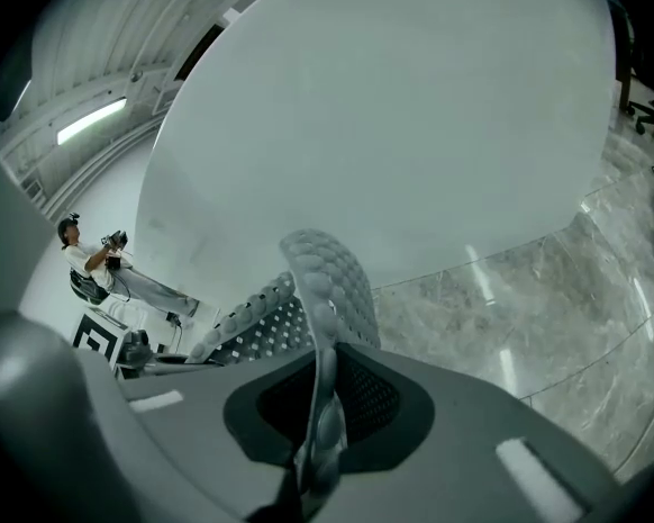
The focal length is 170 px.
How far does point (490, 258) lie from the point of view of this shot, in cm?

Around 31.8 centimeters.

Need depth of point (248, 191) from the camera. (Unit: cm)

Approximately 23.8 centimeters.

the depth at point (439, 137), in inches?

I'd say 5.8 inches.

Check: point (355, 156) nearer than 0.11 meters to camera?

no

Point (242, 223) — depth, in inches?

Roughly 11.4 inches from the viewpoint.

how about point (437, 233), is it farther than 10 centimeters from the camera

yes

